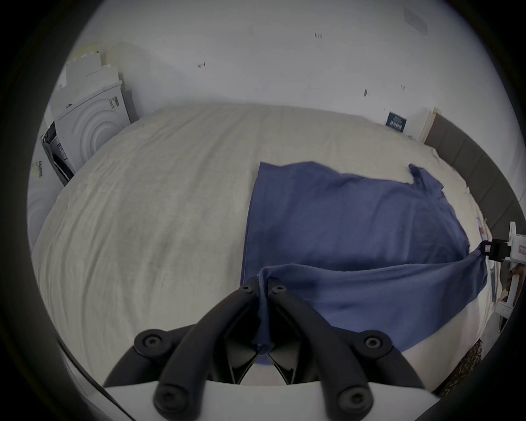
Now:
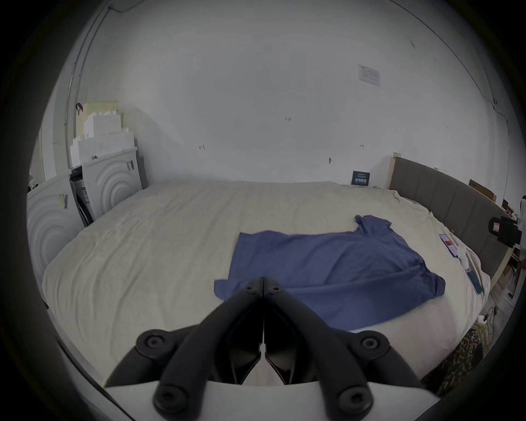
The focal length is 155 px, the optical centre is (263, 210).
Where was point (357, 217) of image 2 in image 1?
[411, 166]
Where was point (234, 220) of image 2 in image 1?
[249, 144]
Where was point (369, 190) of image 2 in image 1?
[405, 137]
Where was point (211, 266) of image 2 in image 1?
[209, 227]
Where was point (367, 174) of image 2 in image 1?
[404, 120]
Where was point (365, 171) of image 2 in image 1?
[402, 116]
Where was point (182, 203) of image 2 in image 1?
[172, 129]
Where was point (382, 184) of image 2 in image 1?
[417, 136]
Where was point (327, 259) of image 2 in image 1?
[397, 221]
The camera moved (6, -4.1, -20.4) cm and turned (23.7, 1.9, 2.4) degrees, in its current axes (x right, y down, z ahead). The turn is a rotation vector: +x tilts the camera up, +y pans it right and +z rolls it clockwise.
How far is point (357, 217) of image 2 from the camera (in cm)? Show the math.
Match in image 1: (411, 166)
Lens distortion: too large to triangulate
Depth ≈ 57.4 cm
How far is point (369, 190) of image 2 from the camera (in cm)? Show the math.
Match in image 1: (405, 137)
Lens distortion: too large to triangulate
Depth ≈ 99.7 cm
